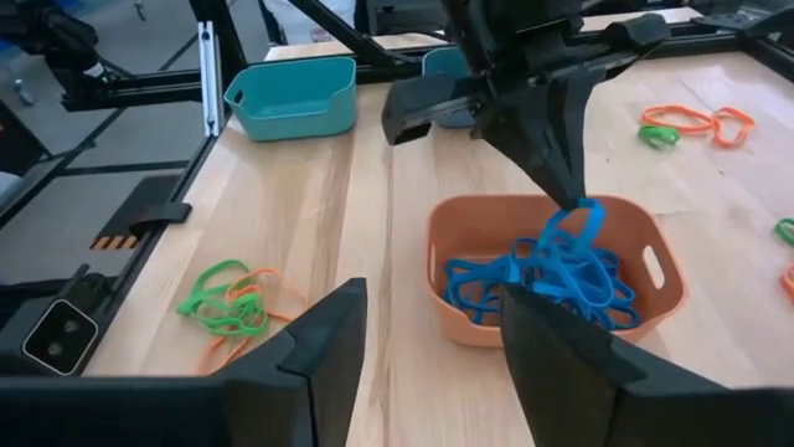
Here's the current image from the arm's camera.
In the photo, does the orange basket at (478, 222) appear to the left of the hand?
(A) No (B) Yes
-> (A)
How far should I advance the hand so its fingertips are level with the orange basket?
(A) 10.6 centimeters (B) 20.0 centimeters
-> (B)
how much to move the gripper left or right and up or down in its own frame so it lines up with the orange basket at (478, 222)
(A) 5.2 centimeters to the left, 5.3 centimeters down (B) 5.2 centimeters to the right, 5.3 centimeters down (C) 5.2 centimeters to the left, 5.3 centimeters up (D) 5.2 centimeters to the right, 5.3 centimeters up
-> (B)
